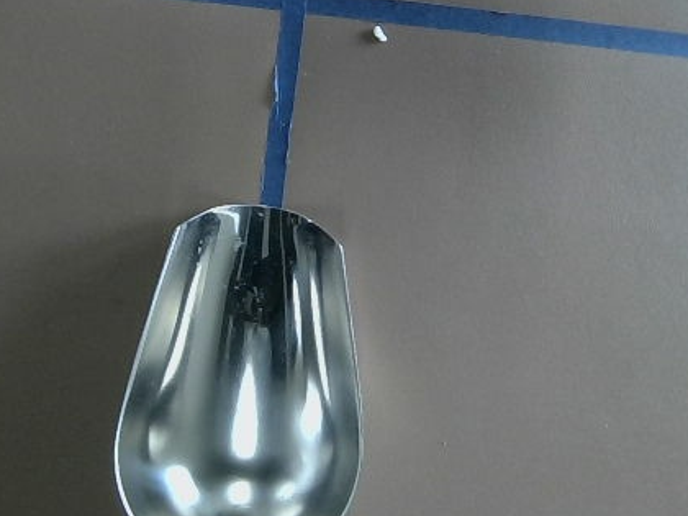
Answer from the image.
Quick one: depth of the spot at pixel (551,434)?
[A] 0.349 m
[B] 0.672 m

[A]

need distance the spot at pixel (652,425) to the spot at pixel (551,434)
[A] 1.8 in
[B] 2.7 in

[A]

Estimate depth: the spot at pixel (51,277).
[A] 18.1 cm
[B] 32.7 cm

[B]

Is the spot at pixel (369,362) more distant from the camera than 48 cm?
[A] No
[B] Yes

[A]

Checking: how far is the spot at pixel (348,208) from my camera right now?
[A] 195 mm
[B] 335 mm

[B]

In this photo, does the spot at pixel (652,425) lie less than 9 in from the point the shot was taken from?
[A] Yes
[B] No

[B]

